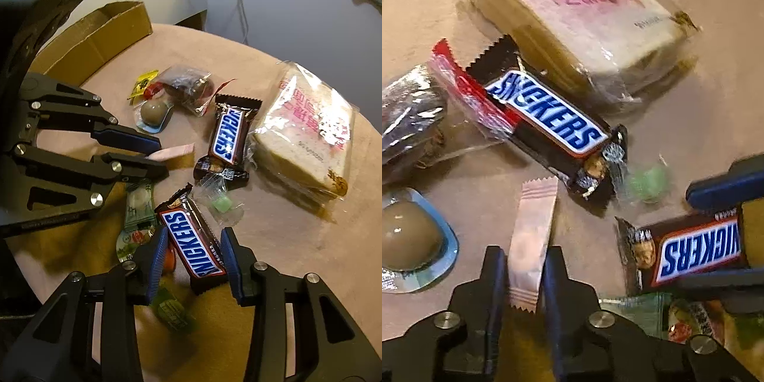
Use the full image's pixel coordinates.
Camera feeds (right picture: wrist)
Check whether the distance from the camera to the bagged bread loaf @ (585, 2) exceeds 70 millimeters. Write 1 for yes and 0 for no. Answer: 1
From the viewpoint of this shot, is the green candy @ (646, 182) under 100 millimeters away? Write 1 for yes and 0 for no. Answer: 0
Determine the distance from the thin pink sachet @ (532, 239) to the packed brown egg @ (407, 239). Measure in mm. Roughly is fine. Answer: 47 millimeters
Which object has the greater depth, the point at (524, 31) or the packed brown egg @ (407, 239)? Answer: The point at (524, 31)
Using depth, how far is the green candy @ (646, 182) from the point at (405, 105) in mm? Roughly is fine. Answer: 109 millimeters
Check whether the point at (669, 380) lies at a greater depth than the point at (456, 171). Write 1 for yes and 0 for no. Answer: 0
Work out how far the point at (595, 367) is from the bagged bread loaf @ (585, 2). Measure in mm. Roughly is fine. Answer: 147 millimeters
